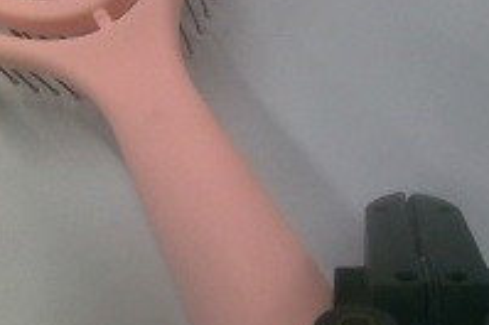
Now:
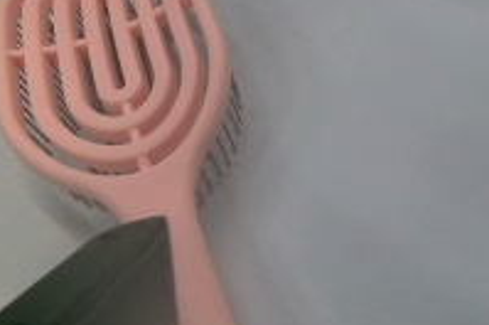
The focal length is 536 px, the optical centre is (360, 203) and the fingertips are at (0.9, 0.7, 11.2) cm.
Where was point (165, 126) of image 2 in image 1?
out of view
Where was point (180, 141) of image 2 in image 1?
out of view
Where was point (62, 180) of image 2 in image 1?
out of view
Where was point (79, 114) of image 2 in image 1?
out of view
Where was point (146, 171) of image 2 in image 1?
[108, 28]
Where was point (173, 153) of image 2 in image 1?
[139, 3]
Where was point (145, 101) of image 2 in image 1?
out of view
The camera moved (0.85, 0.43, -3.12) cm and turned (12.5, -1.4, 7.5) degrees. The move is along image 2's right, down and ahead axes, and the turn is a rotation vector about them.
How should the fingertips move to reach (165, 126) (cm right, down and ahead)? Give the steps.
In image 1: out of view, so can't triangulate
Depth ≈ 16.1 cm
Right of the camera = (x - centre x) × depth / focal length = (165 - 360) × 16.1 / 536 = -5.9 cm
Down from the camera = (y - centre y) × depth / focal length = (126 - 203) × 16.1 / 536 = -2.3 cm
From the fingertips = (right, down, depth) - fingertips = (-5.9, -2.3, 16.1) - (0.9, 0.7, 11.2) = (-6.8, -3.0, 4.9) cm
Between the fingers? no
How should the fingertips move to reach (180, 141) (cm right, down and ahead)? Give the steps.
In image 1: out of view, so can't triangulate
Depth ≈ 16.2 cm
Right of the camera = (x - centre x) × depth / focal length = (180 - 360) × 16.2 / 536 = -5.4 cm
Down from the camera = (y - centre y) × depth / focal length = (141 - 203) × 16.2 / 536 = -1.9 cm
From the fingertips = (right, down, depth) - fingertips = (-5.4, -1.9, 16.2) - (0.9, 0.7, 11.2) = (-6.3, -2.6, 5.0) cm
Between the fingers? no
